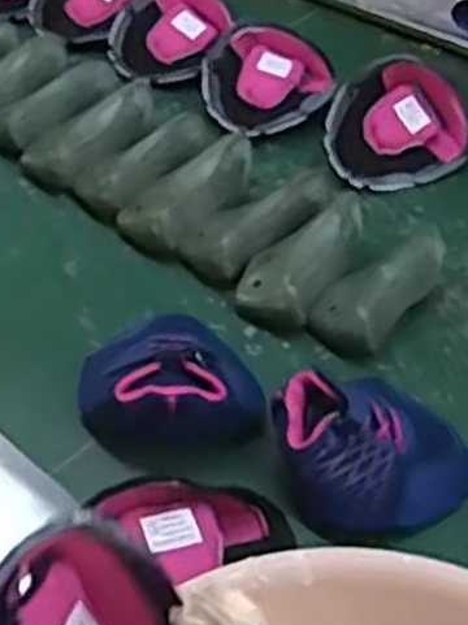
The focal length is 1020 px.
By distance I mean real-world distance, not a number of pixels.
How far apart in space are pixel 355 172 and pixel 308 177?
0.110m

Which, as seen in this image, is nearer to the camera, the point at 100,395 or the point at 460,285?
the point at 100,395

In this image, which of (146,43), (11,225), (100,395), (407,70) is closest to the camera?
(100,395)

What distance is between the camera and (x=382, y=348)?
0.868 m

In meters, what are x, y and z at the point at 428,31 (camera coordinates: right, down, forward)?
(0.240, -0.347, 1.275)

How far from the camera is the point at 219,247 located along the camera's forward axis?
0.909m

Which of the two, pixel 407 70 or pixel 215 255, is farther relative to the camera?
pixel 407 70

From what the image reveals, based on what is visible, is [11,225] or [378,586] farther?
[11,225]

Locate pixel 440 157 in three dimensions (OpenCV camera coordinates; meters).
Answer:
(0.215, -0.161, 1.074)

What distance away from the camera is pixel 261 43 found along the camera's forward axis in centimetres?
115.1

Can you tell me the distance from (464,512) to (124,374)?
0.267 m

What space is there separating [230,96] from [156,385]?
0.498 m

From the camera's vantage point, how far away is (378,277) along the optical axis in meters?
0.854

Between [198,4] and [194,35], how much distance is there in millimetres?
39

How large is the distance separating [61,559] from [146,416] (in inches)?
13.94

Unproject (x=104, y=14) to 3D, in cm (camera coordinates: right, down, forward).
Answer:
(-16.3, -37.3, 128.2)

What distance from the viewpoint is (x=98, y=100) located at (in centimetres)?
105.2

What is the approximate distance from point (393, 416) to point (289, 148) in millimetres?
431

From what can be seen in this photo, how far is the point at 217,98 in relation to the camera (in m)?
1.136

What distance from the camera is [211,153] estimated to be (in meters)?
0.985

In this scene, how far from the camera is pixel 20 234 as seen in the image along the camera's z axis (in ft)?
3.213

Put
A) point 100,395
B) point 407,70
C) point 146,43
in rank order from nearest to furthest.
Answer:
point 100,395
point 407,70
point 146,43

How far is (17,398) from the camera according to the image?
0.833 meters
